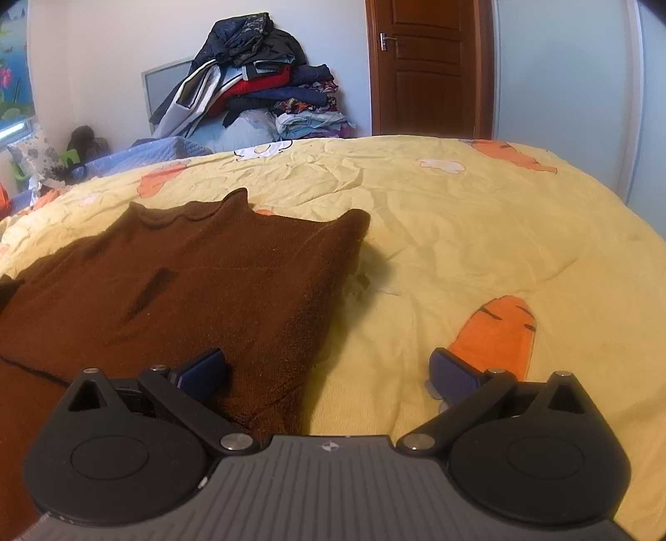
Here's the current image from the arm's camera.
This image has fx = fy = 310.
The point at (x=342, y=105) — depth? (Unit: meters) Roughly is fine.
Estimated at 1.98 meters.
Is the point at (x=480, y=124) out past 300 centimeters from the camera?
No
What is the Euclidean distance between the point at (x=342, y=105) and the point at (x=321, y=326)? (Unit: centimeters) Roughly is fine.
About 224 centimeters.
